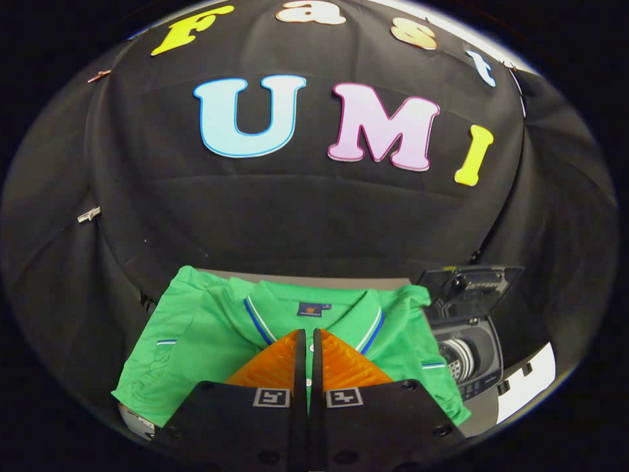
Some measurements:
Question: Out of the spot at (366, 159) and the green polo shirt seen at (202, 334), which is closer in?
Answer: The green polo shirt seen at (202, 334).

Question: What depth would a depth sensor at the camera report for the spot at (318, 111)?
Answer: About 52.2 centimetres.

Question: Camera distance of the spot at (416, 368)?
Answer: About 14.6 centimetres.

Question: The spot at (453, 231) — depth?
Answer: About 82.2 centimetres.

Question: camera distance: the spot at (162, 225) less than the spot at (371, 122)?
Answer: Nope.

